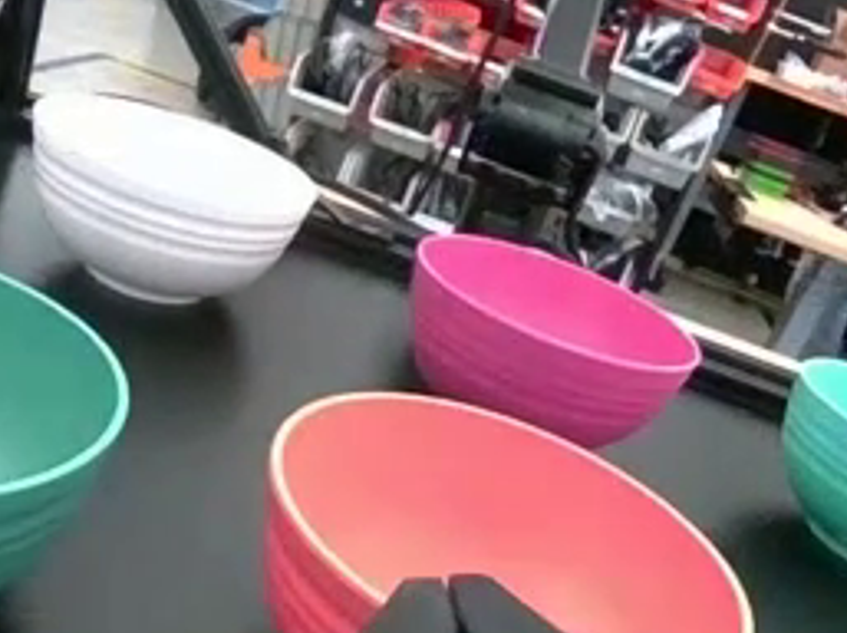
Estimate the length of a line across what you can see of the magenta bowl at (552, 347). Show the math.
True size ≈ 12.9 cm
Edge pixels: (414, 295), (677, 389)
Size in pixels = √((677 - 414)² + (389 - 295)²) = 279 px
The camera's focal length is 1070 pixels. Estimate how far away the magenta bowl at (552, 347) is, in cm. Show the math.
Depth = focal length · true size / size in pixels = 1070 · 12.9 / 279 = 49.5 cm
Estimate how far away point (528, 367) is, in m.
0.474
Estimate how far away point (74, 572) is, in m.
0.342
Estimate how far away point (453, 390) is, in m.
0.506
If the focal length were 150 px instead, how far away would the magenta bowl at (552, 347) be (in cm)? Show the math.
Depth = focal length · true size / size in pixels = 150 · 12.9 / 279 = 6.9 cm
